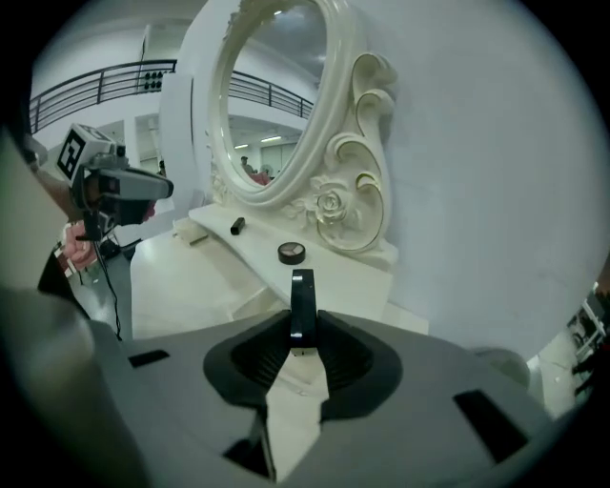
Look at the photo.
Query: What distance separates the spot near x=236, y=226 from the spot near x=302, y=304? Report lengths in centimeters. Format: JSON
Result: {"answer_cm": 29}
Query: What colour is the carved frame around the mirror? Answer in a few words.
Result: Cream white
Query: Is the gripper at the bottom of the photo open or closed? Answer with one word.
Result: Closed
Query: how far between the compact near x=293, y=253 and pixel x=263, y=232
Report lengths in centimeters. Format: JSON
Result: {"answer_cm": 14}
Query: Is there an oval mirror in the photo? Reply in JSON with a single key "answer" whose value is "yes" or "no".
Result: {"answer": "yes"}
